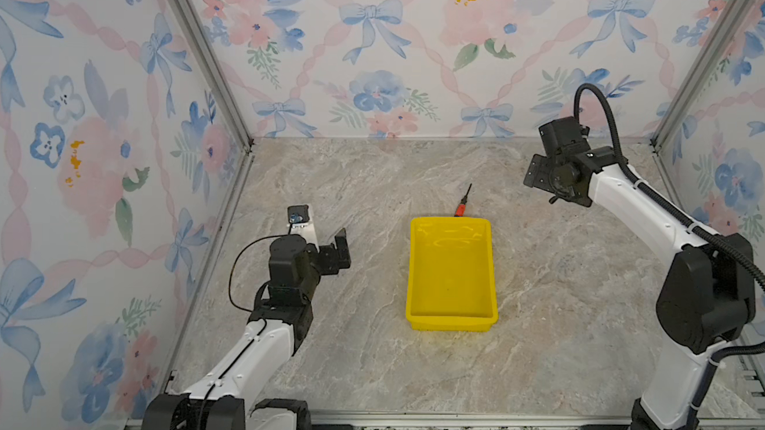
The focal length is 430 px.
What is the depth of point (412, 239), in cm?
94.3
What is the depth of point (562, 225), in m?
1.054
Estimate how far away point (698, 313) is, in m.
0.496
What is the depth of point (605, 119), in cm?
66.1
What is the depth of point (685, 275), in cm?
49.1
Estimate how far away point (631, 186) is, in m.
0.605
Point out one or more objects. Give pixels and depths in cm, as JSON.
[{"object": "yellow plastic bin", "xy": [451, 281], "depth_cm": 95.5}]
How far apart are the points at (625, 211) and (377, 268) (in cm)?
56.3
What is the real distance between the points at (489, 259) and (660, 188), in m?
0.542
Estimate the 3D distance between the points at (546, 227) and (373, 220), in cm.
42.2
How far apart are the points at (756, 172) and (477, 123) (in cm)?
64.9
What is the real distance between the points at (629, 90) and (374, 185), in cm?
71.0
